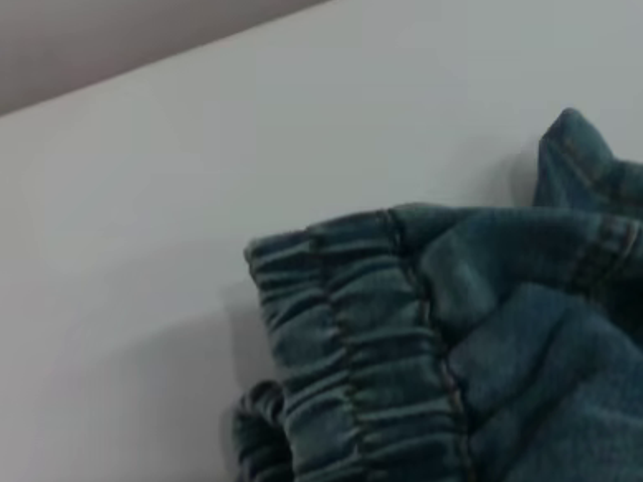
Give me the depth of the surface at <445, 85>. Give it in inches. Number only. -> 15.5
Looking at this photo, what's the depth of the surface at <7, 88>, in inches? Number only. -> 15.3
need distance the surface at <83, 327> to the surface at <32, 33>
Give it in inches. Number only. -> 5.0
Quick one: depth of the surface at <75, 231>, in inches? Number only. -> 13.2
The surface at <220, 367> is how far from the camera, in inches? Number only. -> 12.1
